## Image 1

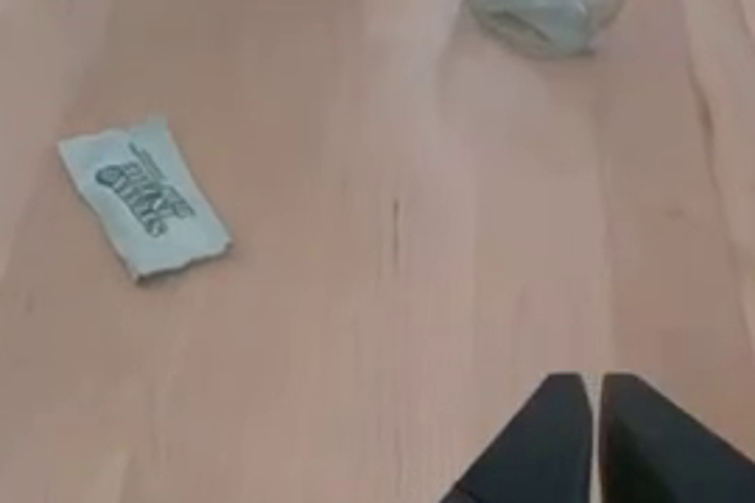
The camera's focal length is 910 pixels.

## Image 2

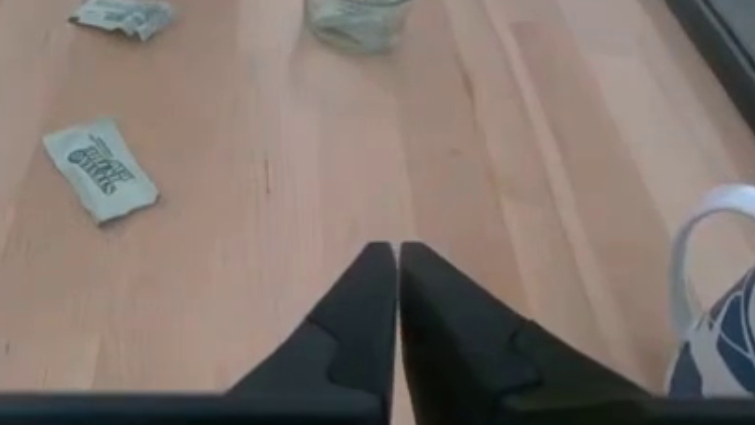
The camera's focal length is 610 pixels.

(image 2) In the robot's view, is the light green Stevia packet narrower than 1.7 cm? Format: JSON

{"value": false}

